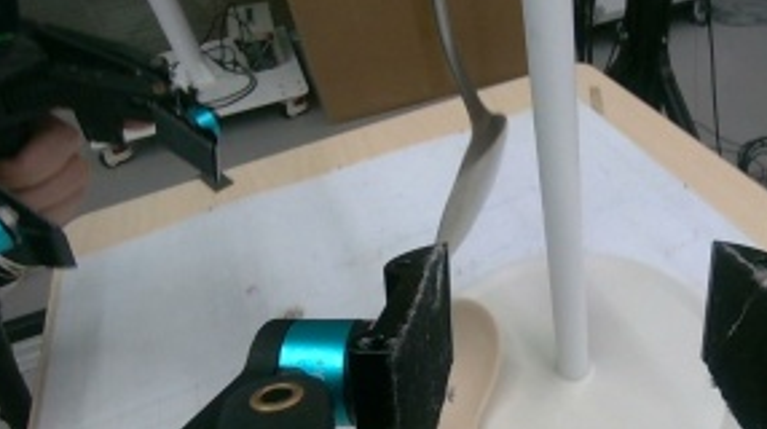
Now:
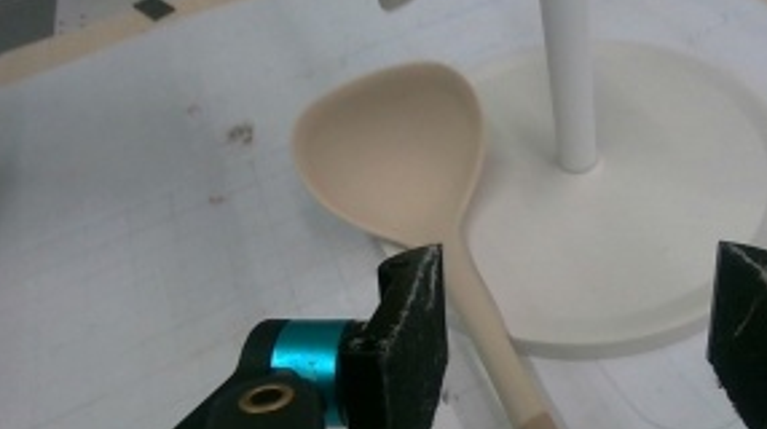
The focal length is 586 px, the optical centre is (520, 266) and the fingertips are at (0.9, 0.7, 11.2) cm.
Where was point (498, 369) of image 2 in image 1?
out of view
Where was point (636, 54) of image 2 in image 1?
[623, 268]
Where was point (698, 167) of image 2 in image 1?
[671, 378]
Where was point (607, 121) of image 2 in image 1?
[598, 333]
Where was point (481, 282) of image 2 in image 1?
out of view
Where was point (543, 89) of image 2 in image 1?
[545, 294]
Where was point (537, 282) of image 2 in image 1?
out of view
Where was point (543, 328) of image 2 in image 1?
out of view
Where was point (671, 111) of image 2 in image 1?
[650, 324]
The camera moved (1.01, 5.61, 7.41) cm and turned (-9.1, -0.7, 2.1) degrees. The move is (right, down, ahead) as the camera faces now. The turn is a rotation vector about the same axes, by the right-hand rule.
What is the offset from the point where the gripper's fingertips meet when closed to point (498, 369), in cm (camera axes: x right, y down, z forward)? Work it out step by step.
In image 1: out of view, so can't triangulate
Estimated depth ≈ 21.7 cm
Right of the camera = (x − centre x) × depth ÷ focal length = (498 − 520) × 21.7 ÷ 586 = -0.8 cm
Down from the camera = (y − centre y) × depth ÷ focal length = (369 − 266) × 21.7 ÷ 586 = 3.8 cm
Offset = (right, down, depth) − fingertips = (-0.8, 3.8, 21.7) − (0.9, 0.7, 11.2) = (-1.7, 3.1, 10.5) cm
Between the fingers? no
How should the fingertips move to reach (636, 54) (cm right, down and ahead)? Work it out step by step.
In image 1: (623, 268)
Lens distortion: small
With the camera's turn undone = (623, 268) rotated by (9.1, 0.7, -2.1) degrees = (630, 170)
Disparity in y = 170 − 54 = 116 px
Pixels from centre = 170 − 266 = -96 px
Depth = (focal length × move down − pixels from centre × move ahead) ÷ disparity = (586 × 5.61 − (-96) × 7.41) ÷ 116 = (3287.46 − (-711.36)) ÷ 116 = 3998.82 ÷ 116 = 34.5 cm
Right of the camera = (x − centre x) × depth ÷ focal length = (636 − 520) × 34.5 ÷ 586 = 6.8 cm
Down from the camera = (y − centre y) × depth ÷ focal length = (54 − 266) × 34.5 ÷ 586 = -12.5 cm
Offset = (right, down, depth) − fingertips = (6.8, -12.5, 34.5) − (0.9, 0.7, 11.2) = (5.9, -13.2, 23.3) cm
Between the fingers? no
